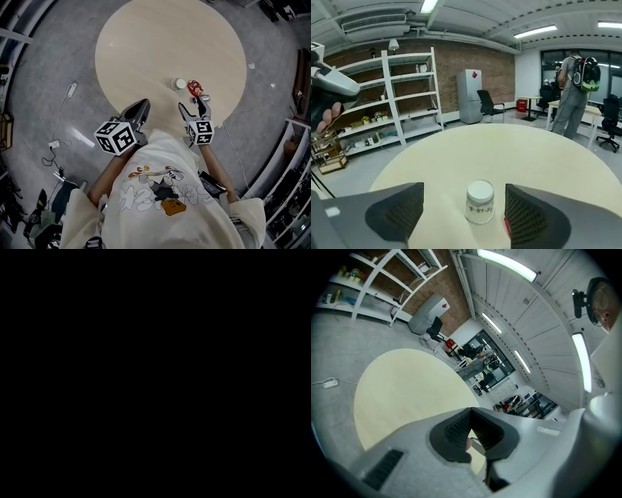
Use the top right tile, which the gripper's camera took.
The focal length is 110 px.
Input: Given the small white cup located at x=479, y=201 and the table located at x=547, y=158, return the one farther from the camera.
[A] the table
[B] the small white cup
Output: A
Input: how far is the table located at x=547, y=158 from the spot at x=467, y=152 in real life
[A] 351 mm
[B] 95 mm
[C] 183 mm
Output: A
Input: Straight-line distance, the small white cup located at x=479, y=201 to the spot at x=440, y=218?
[A] 61 mm
[B] 16 mm
[C] 120 mm
[D] 31 mm
Output: C
Input: Let me know whether the spot at x=467, y=46 is farther from the camera than 5000 mm.
[A] No
[B] Yes
Output: A
Input: Is the spot at x=440, y=218 or the spot at x=449, y=37 the nearer one?
[A] the spot at x=440, y=218
[B] the spot at x=449, y=37
Output: A
Input: What's the length of the vector from the spot at x=449, y=37 to the spot at x=375, y=138?
[A] 1694 mm
[B] 3110 mm
[C] 503 mm
[D] 923 mm
Output: B
Input: How far away does the spot at x=373, y=144 sit from the point where this was shot?
[A] 2697 mm
[B] 1168 mm
[C] 1775 mm
Output: C
